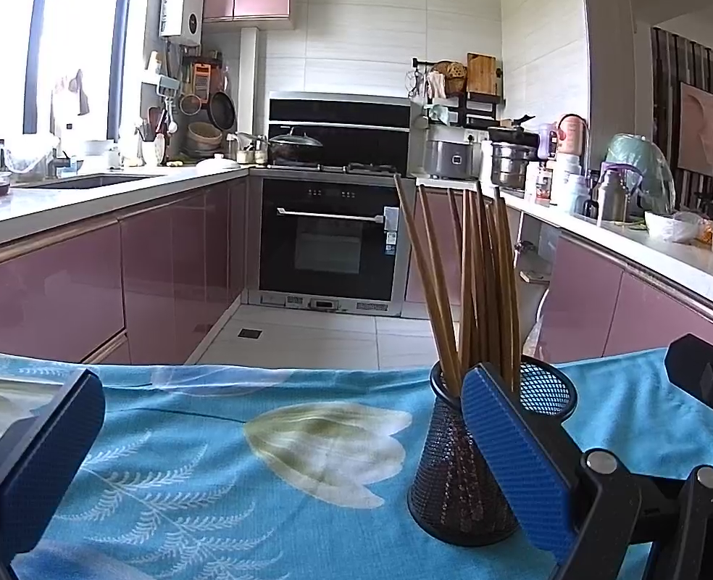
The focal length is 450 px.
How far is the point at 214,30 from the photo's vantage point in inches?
96.35

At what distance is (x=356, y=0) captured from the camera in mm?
2479

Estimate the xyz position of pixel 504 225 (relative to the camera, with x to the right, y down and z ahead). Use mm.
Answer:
(104, -43, 298)

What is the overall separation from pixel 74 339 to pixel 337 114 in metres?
2.19

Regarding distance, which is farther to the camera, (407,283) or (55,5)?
(407,283)

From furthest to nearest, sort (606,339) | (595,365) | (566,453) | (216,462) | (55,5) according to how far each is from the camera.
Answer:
(55,5) > (606,339) > (595,365) > (216,462) > (566,453)

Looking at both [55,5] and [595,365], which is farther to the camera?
[55,5]

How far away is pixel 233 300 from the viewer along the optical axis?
2.32m

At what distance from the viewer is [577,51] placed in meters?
1.58

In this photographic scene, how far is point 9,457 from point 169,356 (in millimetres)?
1518

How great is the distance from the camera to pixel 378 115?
2.60m

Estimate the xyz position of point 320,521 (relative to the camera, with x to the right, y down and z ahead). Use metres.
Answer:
(-0.017, 0.143, 0.249)

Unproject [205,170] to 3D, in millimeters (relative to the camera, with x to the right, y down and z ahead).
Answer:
(-650, -516, 1811)

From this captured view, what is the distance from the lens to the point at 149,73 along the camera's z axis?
1940 millimetres

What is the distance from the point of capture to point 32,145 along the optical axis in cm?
113.9

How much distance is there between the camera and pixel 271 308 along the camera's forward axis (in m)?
2.50

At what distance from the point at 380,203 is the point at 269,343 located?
36.25 inches

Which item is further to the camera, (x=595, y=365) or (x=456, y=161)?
(x=456, y=161)

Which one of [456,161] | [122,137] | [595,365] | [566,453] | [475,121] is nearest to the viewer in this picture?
[566,453]

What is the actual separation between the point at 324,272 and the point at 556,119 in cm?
146.9

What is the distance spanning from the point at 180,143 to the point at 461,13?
6.668 ft

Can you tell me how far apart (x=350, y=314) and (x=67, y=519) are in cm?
233.5

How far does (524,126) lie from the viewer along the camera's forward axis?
6.600ft
